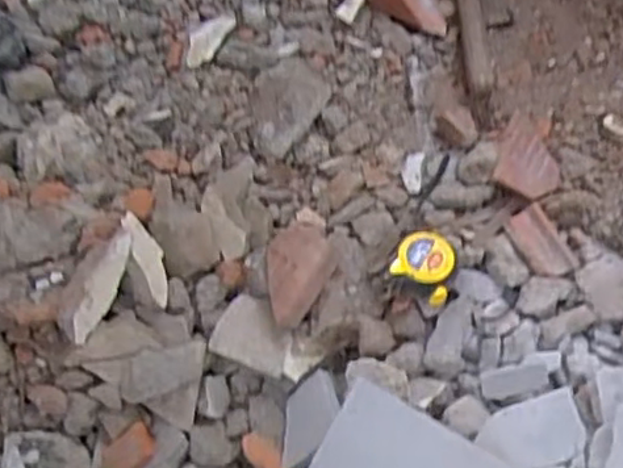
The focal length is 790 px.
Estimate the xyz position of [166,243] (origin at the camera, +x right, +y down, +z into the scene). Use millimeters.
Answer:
(-178, 11, 981)

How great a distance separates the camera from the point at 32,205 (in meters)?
1.03

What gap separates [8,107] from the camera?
3.639 ft

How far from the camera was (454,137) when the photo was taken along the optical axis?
1.04 metres

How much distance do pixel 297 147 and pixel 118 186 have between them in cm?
24.0

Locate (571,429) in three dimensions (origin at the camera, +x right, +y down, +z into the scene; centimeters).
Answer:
(28.0, 21.0, 85.5)

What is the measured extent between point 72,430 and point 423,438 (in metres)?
0.42

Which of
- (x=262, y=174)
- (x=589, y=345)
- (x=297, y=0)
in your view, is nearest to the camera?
(x=589, y=345)

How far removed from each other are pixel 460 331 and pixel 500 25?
0.46 m

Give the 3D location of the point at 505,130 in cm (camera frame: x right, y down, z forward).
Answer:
(25.7, -13.7, 103.4)

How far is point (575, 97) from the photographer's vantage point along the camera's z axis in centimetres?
106.5

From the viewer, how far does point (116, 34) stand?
1159mm

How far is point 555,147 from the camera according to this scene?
102.8 cm

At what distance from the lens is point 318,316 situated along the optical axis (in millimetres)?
971

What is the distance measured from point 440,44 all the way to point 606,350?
18.41 inches

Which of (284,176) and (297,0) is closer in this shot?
(284,176)

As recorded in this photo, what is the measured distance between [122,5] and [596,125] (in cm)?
70.2

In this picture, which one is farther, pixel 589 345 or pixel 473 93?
pixel 473 93

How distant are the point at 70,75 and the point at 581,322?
0.77 metres

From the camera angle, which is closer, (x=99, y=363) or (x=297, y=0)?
(x=99, y=363)

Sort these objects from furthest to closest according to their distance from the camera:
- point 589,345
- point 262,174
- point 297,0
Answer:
point 297,0
point 262,174
point 589,345

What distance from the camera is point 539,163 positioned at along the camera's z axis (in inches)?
39.81

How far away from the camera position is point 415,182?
1.02 meters
